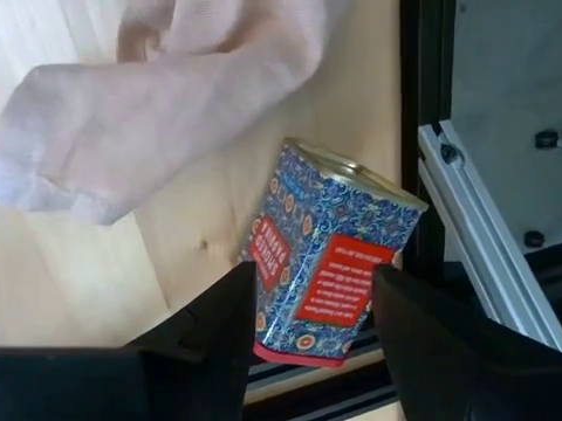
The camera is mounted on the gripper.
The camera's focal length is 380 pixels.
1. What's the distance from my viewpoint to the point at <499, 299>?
The camera depth at the point at <499, 299> is 17.9cm.
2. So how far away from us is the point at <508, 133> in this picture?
The depth of the point at <508, 133> is 121.8cm.
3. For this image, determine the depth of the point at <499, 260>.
The camera's distance to the point at <499, 260> comes out to 18.2cm.
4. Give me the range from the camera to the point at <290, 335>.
The range from the camera to the point at <290, 335> is 15.1cm.
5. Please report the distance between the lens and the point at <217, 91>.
The distance from the camera to the point at <217, 91> is 12.8cm.
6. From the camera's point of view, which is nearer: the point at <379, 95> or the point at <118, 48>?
Between the point at <379, 95> and the point at <118, 48>, the one more in the foreground is the point at <118, 48>.
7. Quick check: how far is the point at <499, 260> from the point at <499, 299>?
The direct distance between the point at <499, 260> and the point at <499, 299> works out to 1.9cm.
